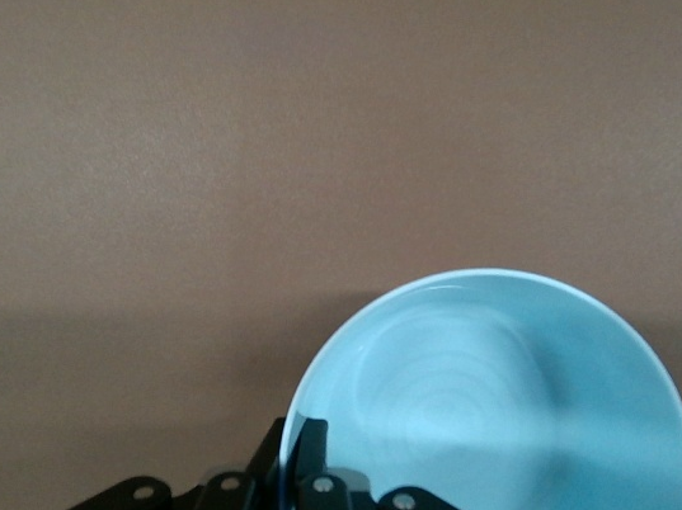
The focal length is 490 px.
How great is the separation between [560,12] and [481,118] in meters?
0.047

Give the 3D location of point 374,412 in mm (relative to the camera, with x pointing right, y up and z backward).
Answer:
(12, -56, -171)

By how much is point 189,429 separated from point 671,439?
159mm

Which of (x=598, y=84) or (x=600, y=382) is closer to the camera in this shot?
(x=600, y=382)

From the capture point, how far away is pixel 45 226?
0.630 ft

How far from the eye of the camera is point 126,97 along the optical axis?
0.624 feet

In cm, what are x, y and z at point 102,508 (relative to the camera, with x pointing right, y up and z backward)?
(-5.3, -5.6, -10.4)

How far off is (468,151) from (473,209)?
0.022 meters

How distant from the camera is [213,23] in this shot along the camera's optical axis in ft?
0.618

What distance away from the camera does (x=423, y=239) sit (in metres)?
0.184

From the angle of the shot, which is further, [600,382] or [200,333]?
[200,333]

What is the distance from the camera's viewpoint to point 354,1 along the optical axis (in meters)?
0.186

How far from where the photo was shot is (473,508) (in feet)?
0.536

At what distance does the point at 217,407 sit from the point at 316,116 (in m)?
0.118

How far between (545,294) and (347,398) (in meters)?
0.074

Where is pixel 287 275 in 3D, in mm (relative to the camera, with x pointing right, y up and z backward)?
(-20, -8, -187)

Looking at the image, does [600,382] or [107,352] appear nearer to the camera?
[600,382]

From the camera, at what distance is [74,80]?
191 mm

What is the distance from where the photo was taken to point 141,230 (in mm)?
190

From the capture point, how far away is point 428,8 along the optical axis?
0.605 ft

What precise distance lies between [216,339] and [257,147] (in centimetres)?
7.5
